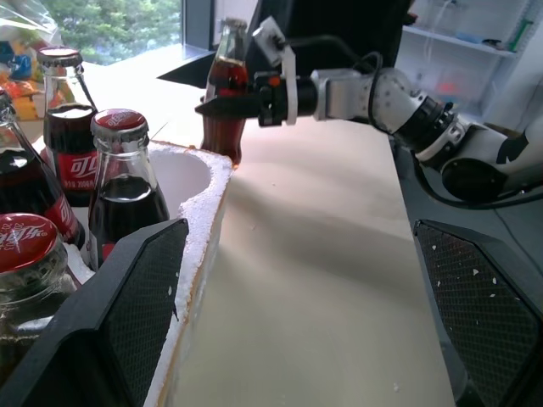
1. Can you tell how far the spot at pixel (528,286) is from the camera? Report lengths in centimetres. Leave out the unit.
6.3
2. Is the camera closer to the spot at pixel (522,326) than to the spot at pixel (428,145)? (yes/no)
yes
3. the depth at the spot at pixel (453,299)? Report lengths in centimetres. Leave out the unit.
8.2
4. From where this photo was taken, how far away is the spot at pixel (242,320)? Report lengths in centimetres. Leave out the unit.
29.1
